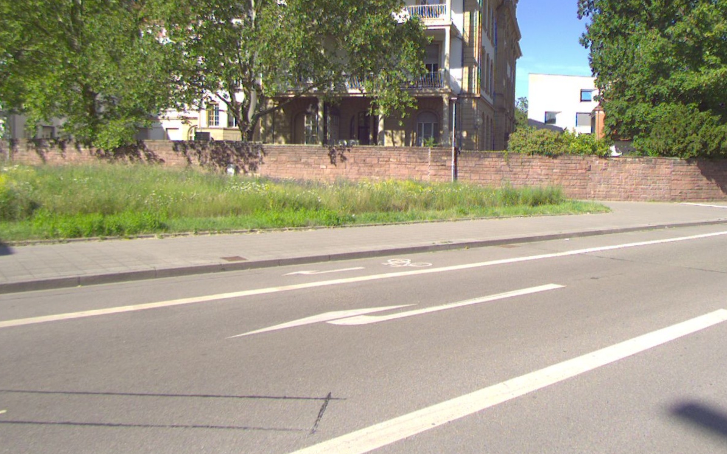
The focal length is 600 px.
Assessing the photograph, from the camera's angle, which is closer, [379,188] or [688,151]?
[379,188]

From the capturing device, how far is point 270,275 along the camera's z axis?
29.7 feet

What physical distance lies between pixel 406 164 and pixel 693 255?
1934cm

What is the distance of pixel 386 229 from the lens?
14.1 metres

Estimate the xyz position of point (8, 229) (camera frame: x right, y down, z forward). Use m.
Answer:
(-6.09, 0.03, 10.75)

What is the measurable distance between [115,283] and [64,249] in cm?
220

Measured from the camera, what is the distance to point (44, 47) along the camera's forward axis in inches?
1513

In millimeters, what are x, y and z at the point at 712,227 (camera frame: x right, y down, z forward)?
(10533, 17, 17779)

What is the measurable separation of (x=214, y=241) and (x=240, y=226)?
1604 millimetres

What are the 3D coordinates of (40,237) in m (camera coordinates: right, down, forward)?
(-5.51, 0.15, 10.68)

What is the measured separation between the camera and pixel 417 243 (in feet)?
39.5

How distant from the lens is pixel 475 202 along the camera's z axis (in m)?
19.8

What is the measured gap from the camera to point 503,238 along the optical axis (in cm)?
1357

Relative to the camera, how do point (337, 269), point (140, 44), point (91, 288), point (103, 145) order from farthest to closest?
point (103, 145), point (140, 44), point (337, 269), point (91, 288)

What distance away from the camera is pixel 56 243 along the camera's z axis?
34.8 ft

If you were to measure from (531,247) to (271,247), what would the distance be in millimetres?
5491

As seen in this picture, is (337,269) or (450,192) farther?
(450,192)

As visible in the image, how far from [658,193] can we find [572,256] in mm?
22691

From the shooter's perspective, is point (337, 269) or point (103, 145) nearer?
point (337, 269)

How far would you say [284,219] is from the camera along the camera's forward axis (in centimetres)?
1372

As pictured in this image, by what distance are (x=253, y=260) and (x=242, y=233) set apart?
2740mm

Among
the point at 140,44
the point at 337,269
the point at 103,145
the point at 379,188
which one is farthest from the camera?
the point at 103,145

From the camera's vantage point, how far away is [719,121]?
99.5 feet
